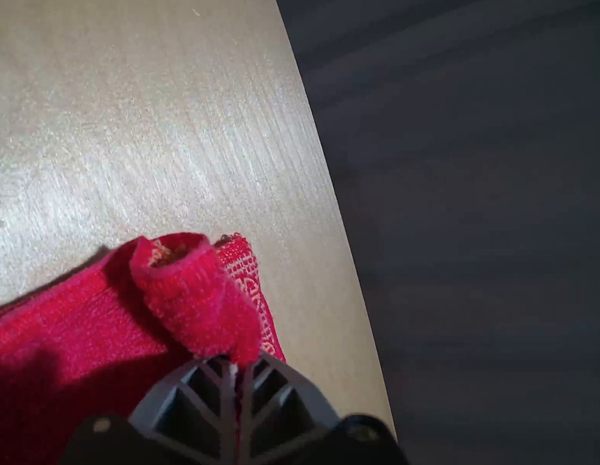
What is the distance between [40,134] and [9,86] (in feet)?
0.059

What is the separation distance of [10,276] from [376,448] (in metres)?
0.108

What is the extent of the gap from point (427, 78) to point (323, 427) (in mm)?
735

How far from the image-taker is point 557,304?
708 mm

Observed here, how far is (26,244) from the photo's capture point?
0.101 meters

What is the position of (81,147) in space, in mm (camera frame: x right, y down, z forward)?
(-76, -31, 120)

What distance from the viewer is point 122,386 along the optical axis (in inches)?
4.60

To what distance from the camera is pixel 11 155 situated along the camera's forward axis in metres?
0.100

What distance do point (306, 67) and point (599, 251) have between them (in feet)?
2.179

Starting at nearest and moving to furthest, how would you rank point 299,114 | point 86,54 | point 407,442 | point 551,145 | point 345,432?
point 345,432 < point 86,54 < point 299,114 < point 551,145 < point 407,442

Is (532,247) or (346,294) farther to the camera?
(532,247)

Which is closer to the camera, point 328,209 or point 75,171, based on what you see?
point 75,171

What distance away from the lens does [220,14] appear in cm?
19.4

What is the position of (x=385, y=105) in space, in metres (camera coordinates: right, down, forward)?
(0.171, -0.250, 0.753)

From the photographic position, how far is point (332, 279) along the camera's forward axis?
0.829ft

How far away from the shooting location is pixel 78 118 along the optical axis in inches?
4.76

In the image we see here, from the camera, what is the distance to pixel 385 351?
940mm

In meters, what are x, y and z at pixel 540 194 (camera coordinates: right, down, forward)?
(0.433, -0.068, 0.673)

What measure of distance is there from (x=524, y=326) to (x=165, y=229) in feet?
2.678

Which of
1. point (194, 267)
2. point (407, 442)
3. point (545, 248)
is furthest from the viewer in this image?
point (407, 442)

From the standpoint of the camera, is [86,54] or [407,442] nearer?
[86,54]

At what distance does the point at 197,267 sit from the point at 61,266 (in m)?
0.048

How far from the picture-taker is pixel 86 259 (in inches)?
4.61
